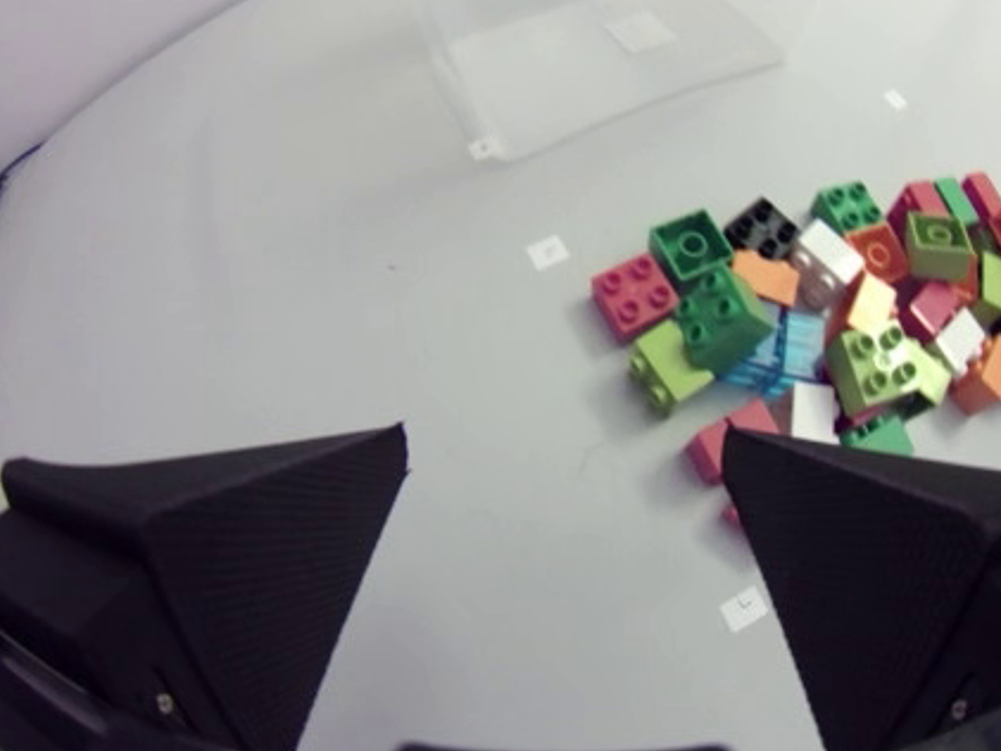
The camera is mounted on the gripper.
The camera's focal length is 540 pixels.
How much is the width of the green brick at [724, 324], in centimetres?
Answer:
3.4
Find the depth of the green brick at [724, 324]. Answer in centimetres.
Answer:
20.5
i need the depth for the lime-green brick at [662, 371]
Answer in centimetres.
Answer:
21.7
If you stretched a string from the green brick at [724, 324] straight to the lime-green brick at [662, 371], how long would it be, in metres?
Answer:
0.032
